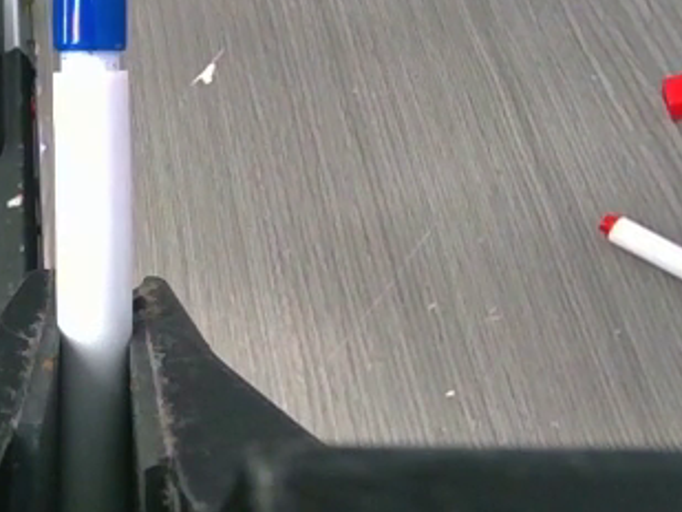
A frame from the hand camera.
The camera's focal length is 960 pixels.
The spot at <270, 347> and the spot at <217, 407>: which one is nearer to the camera? Format: JSON
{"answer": "spot at <217, 407>"}
What depth does the camera see the spot at <460, 382> at? I need it in metres. Format: JSON
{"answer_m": 0.373}
the depth at the spot at <674, 303>? I need it in metres. Format: JSON
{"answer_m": 0.363}
How far is the spot at <513, 433> from me, looking through this camera? I need it in metres. Format: JSON
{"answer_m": 0.361}
Is it the spot at <210, 435> or the spot at <314, 321> that's farther from the camera? Format: JSON
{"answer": "spot at <314, 321>"}
what is distance between the spot at <270, 347> and the spot at <217, 407>
I need it in metres. Format: JSON
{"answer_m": 0.310}
